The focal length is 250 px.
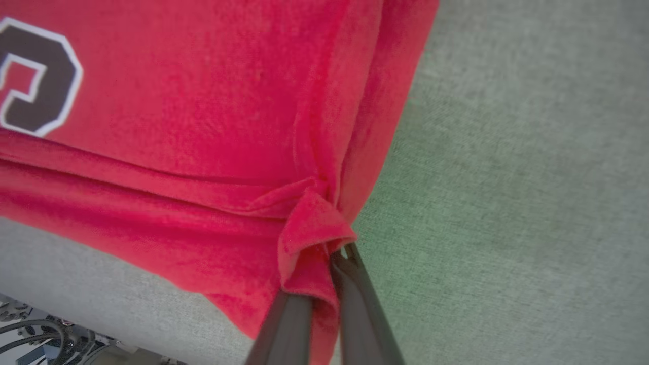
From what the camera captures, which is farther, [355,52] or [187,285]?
[187,285]

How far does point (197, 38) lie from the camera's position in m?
0.087

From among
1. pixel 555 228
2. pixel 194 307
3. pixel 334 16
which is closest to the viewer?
pixel 334 16

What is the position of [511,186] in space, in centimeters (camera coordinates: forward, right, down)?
(9.9, 7.6, 0.2)

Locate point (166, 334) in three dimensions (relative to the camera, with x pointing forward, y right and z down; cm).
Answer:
(13.8, -8.8, 8.5)

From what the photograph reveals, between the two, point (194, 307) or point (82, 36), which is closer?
point (82, 36)

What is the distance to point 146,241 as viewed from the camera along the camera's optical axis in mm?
107

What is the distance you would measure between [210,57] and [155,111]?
1.20 inches

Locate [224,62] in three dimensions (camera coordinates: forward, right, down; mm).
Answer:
(89, -35, -43)

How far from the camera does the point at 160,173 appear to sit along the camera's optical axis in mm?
102

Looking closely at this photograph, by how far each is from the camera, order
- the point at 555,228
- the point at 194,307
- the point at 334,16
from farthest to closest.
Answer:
the point at 194,307
the point at 555,228
the point at 334,16

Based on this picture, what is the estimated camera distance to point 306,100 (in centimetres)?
8.5

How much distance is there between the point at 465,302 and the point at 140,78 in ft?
0.545

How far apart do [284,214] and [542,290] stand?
12.1 centimetres

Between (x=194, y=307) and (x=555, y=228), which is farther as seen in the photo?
(x=194, y=307)

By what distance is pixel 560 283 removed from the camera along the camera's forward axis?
4.26 inches

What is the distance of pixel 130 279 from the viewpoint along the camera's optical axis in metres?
0.131

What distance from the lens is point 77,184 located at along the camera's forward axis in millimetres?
107

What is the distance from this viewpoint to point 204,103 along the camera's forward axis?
0.306 ft

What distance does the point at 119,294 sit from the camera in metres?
0.135

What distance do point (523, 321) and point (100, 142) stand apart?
0.204 m

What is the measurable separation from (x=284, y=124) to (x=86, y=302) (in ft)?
0.527

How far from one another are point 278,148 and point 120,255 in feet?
0.291
